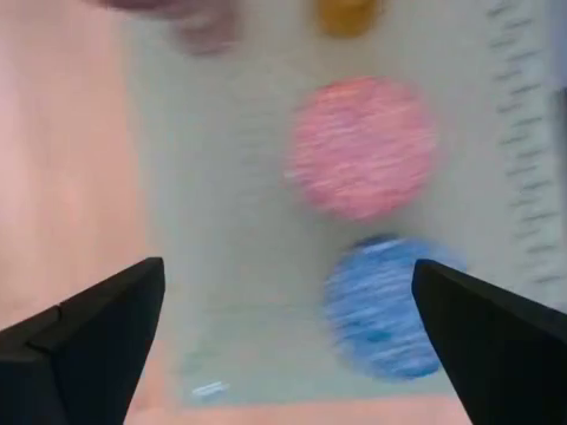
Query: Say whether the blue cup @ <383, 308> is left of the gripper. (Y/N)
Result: N
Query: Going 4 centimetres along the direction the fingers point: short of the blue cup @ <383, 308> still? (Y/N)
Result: Y
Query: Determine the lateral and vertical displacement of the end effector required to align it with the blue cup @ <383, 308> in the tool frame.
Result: right by 5.5 centimetres, down by 6.2 centimetres
